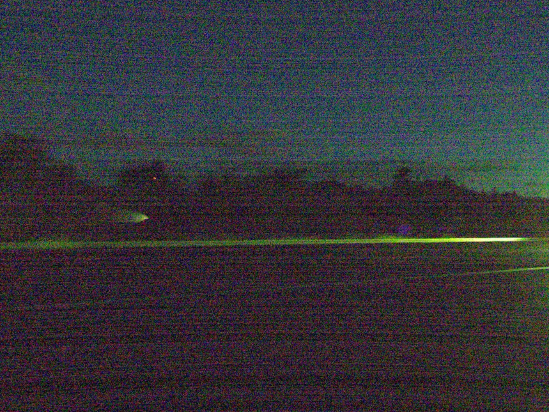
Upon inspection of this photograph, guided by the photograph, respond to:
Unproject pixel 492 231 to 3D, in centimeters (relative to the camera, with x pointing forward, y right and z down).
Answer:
(4798, 2664, 305)

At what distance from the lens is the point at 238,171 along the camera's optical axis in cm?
3646

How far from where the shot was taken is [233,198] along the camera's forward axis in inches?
1313

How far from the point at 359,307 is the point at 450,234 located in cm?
4162

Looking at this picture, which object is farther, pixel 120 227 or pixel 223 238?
pixel 223 238

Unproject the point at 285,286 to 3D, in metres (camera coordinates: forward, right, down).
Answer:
(8.87, 0.25, 1.71)

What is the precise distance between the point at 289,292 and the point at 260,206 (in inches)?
1033

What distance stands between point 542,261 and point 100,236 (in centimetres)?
2636

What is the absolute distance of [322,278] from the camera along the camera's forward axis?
10.4 metres

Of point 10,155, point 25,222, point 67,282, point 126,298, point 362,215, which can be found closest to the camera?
point 126,298

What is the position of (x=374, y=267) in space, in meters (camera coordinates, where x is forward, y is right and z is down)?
(12.62, 3.19, 1.88)

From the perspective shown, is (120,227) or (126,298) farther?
(120,227)

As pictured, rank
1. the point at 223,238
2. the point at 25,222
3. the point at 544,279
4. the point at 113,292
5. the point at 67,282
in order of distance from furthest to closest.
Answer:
the point at 223,238
the point at 25,222
the point at 544,279
the point at 67,282
the point at 113,292

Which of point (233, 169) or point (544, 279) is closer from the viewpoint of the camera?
point (544, 279)

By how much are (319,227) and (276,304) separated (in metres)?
32.1

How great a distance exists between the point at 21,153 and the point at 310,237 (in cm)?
5922

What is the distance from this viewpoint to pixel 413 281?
382 inches

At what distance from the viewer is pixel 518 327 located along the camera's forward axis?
5484mm

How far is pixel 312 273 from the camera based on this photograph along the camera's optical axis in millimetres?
11321

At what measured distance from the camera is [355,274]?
11012mm

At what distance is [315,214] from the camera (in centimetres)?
4003

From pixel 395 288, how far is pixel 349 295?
1.51m

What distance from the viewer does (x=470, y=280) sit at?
10115mm
